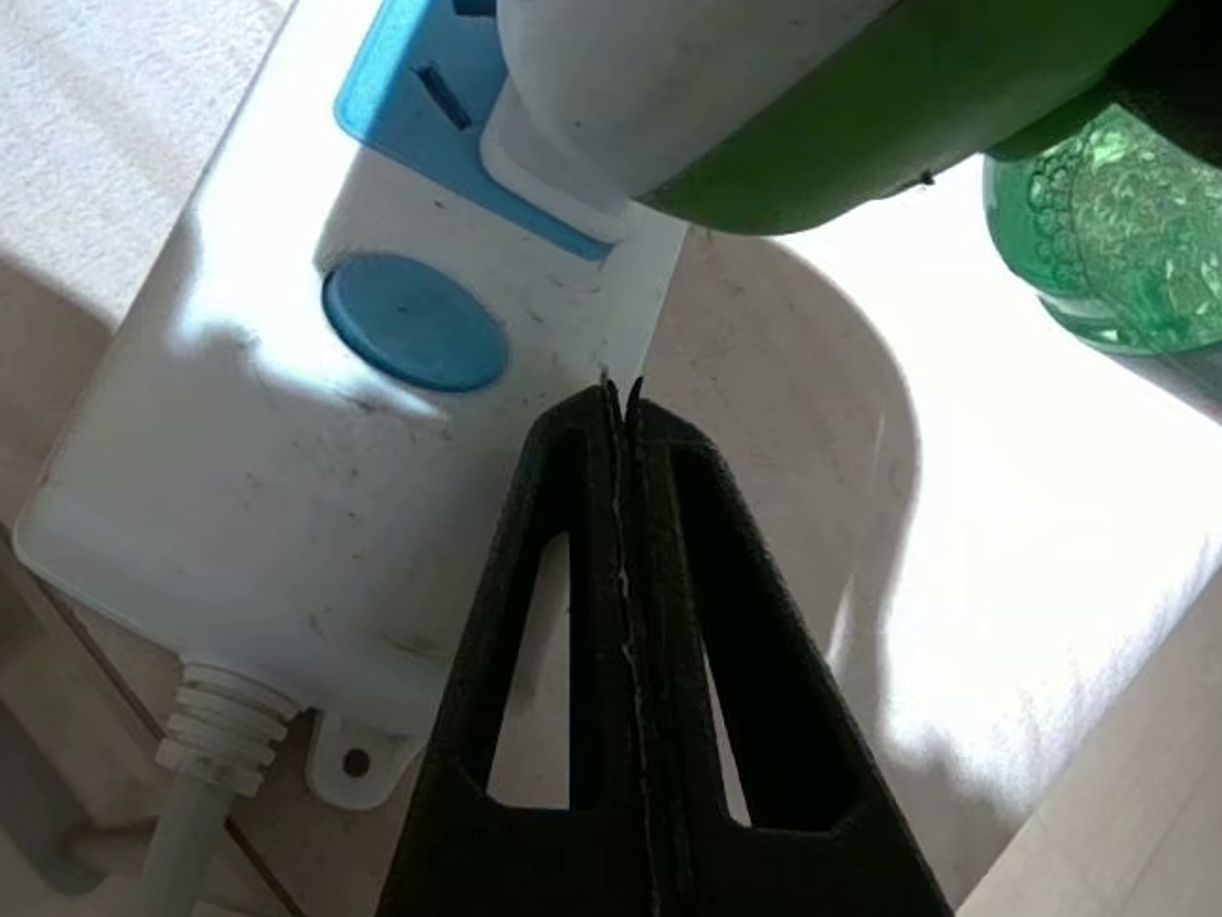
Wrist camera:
Which direction, left or right, would you tug the white power strip to get it nearer the middle of the image?
right
Pulling the white power strip to centre it in the picture: is the leading edge its left or right side?
right
